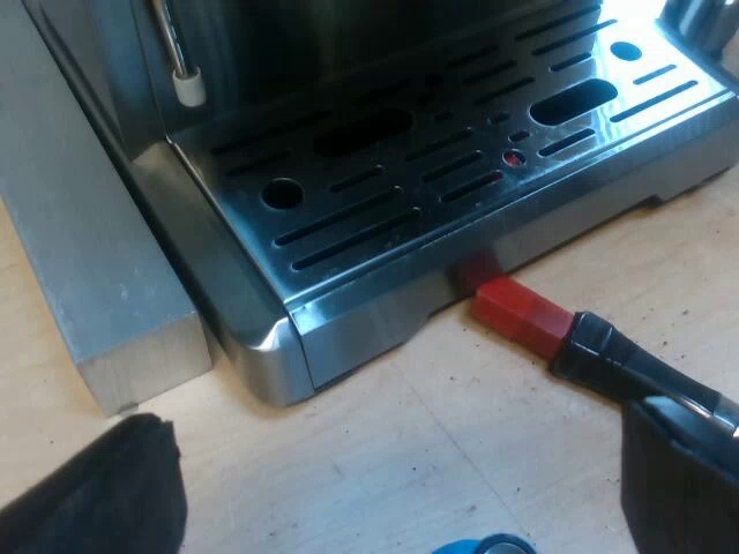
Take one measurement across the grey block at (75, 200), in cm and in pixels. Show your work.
Actual span ≈ 5.0 cm
Opposite edges: (17, 232), (119, 177)
Span in pixels = √((119 - 17)² + (232 - 177)²) = 116 px
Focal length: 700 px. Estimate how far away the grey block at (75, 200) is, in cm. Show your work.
Depth = focal length · actual span / span in pixels = 700 · 5.0 / 116 = 30.2 cm
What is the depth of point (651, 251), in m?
0.40
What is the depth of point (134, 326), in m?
0.29
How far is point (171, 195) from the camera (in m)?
0.33
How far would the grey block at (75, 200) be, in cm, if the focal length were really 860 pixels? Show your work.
Depth = focal length · actual span / span in pixels = 860 · 5.0 / 116 = 37.1 cm
